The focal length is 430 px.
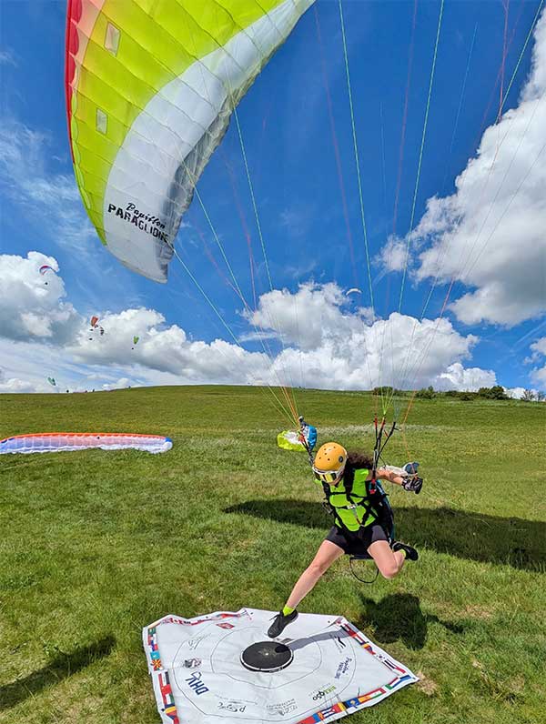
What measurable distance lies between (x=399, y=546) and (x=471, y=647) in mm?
1107

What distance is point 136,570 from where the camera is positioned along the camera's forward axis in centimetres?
605

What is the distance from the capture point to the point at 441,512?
29.8ft

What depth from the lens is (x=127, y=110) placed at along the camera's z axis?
20.8ft

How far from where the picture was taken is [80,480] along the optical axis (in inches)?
462

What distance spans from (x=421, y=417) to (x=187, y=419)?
67.2 feet

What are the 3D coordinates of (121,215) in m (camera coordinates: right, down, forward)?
(-2.52, -2.45, 7.11)

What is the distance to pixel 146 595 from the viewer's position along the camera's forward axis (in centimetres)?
530

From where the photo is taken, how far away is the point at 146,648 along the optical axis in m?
4.18

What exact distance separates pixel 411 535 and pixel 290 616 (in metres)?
3.82

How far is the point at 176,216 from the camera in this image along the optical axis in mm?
7699

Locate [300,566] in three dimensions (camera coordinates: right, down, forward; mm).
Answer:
(400, 2948, 6160)

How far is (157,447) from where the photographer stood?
16.4 metres

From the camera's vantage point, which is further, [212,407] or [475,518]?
[212,407]

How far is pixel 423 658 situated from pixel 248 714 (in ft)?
5.83

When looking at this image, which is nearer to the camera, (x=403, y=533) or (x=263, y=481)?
(x=403, y=533)

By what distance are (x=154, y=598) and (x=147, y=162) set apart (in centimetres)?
633

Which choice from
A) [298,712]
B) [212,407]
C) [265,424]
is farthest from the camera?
[212,407]

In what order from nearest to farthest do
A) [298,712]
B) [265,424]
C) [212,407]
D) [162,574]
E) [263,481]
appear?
[298,712] → [162,574] → [263,481] → [265,424] → [212,407]

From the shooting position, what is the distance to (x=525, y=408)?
4303 cm

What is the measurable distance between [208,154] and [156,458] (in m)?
10.4

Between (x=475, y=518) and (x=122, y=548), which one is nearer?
(x=122, y=548)

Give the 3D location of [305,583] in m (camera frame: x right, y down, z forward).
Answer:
(0.34, 2.31, 4.45)
